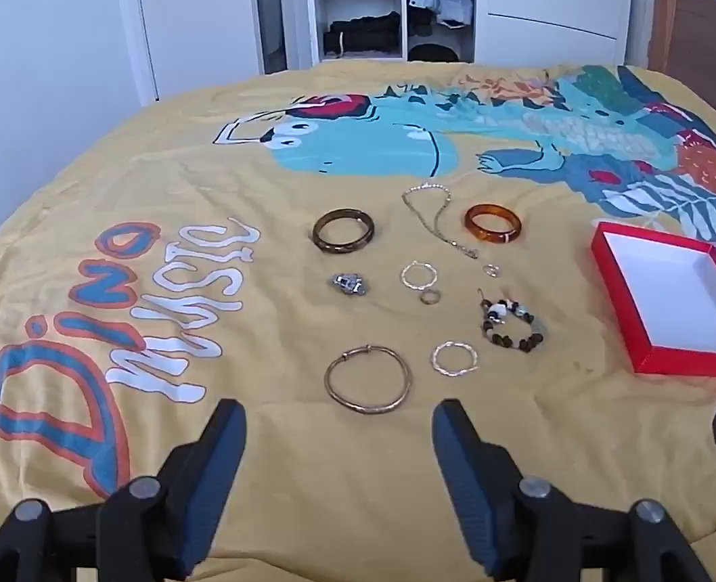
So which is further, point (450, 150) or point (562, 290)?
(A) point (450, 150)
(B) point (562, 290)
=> A
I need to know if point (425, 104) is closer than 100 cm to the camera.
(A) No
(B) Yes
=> B
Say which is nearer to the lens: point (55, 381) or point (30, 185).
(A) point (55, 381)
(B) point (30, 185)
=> A
